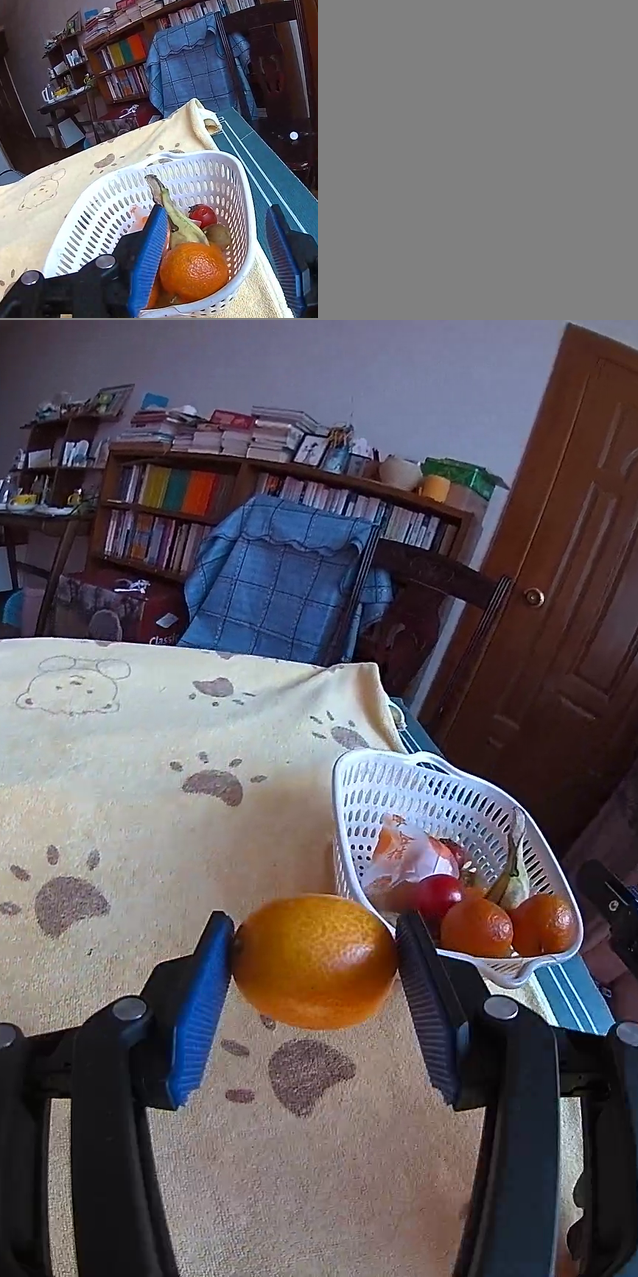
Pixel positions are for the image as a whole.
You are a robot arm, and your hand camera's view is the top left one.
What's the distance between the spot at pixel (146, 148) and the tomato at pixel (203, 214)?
228 mm.
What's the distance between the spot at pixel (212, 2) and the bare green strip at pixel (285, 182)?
1286 mm.
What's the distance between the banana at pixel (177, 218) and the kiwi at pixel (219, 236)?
62 mm.
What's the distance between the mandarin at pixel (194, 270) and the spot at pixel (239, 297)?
82 mm.
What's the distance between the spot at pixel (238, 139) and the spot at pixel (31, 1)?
3876 mm.
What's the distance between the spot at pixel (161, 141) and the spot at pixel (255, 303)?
323 mm.
